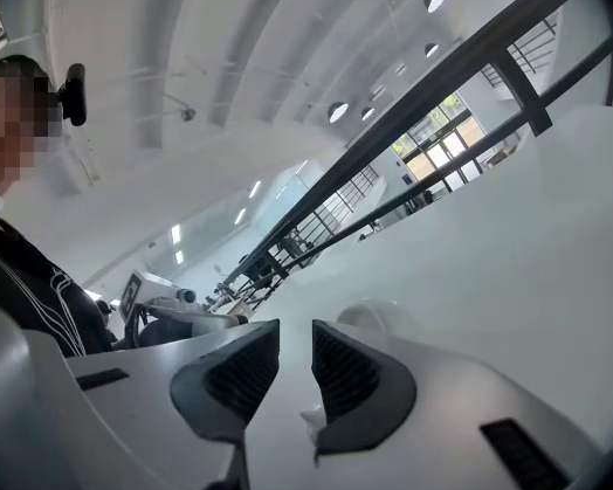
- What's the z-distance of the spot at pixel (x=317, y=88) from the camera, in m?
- Roughly 3.977 m
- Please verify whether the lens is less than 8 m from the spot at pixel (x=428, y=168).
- Yes
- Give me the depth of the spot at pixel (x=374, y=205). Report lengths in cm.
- Roughly 545.8 cm
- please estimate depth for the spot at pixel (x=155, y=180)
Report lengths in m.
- Roughly 2.310 m
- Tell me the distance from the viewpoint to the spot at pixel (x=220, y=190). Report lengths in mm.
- Roughly 3128 mm
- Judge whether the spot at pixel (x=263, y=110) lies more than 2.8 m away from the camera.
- Yes
